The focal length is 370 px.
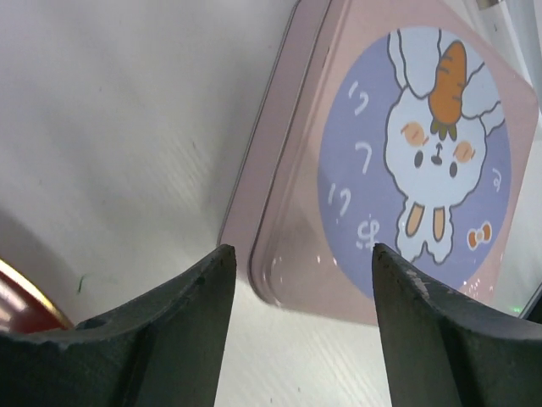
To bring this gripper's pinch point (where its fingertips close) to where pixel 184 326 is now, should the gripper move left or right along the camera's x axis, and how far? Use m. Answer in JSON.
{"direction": "left", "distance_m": 0.033}

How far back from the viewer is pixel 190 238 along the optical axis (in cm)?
20.4

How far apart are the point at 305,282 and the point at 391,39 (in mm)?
127

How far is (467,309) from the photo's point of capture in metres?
0.077

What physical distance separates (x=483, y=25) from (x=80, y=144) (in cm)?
31.5

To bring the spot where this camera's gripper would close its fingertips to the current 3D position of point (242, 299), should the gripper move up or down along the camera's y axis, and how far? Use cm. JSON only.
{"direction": "down", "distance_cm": 3.8}

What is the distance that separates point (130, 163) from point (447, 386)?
16.8 cm

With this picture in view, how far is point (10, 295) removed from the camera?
15.6cm

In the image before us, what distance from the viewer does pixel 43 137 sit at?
171mm

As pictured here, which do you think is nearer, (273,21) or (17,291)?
(17,291)

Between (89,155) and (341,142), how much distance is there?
4.67 inches

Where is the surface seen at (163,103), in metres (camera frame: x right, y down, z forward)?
(-0.054, -0.050, 0.192)

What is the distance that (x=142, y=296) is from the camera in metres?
0.096

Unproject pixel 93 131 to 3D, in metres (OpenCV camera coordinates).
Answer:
(-0.082, -0.034, 0.179)

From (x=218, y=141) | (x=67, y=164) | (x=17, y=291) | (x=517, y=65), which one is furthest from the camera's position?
(x=517, y=65)

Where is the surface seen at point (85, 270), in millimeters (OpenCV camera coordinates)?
(-88, 32, 183)

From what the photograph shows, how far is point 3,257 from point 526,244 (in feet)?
1.406

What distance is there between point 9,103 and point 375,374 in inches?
11.08

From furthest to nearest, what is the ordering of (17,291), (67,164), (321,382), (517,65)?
1. (517,65)
2. (321,382)
3. (67,164)
4. (17,291)

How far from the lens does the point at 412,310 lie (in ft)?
0.288

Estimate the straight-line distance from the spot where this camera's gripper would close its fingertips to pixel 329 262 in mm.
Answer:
33

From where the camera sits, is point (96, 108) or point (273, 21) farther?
point (273, 21)

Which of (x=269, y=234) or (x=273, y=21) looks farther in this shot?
(x=273, y=21)

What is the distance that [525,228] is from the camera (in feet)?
1.164

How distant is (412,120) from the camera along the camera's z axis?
189 mm

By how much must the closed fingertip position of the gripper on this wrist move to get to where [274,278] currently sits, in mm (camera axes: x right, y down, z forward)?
(-11, 14, 14)

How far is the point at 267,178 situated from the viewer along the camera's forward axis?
0.547 feet
